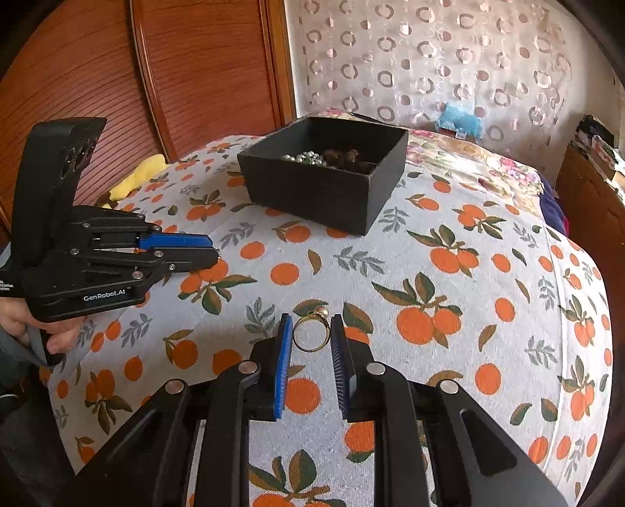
1. dist pixel (422, 300) to pixel (236, 176)?
1) 26 cm 2) 50 cm
1
2. dist pixel (363, 213) to pixel (149, 369)?
1) 41 cm 2) 28 cm 3) 19 cm
3
3. dist pixel (112, 284) to pixel (464, 167)?
1) 233 cm 2) 115 cm
2
4. pixel (422, 300) further than 8 cm from cam
1) Yes 2) No
1
